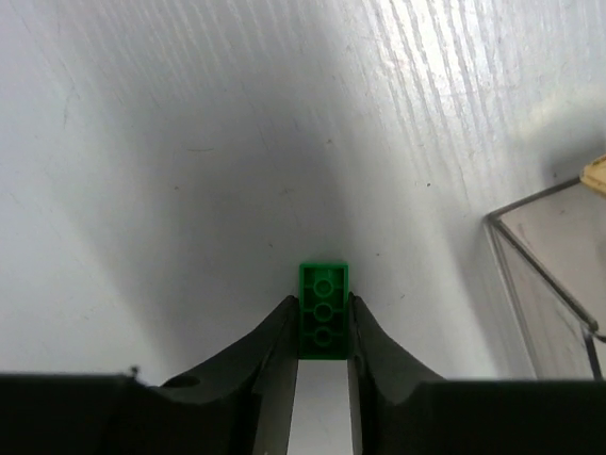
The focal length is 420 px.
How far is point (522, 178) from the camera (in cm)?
13.1
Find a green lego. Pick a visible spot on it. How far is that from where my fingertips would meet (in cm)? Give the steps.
Where the fingertips would meet: at (323, 305), depth ≈ 14.9 cm
Green lego: at (323, 289), depth ≈ 14.0 cm
Forward = object depth − fingertip depth = 14.0 − 14.9 = -0.9 cm
Right of the fingertips ≈ 0.0 cm
Down from the fingertips ≈ -0.6 cm
Distance = √(forward² + right² + down²) = √((-0.9)² + 0.0² + (-0.6)²) = 1.1 cm
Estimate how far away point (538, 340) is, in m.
0.159
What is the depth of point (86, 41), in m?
0.111
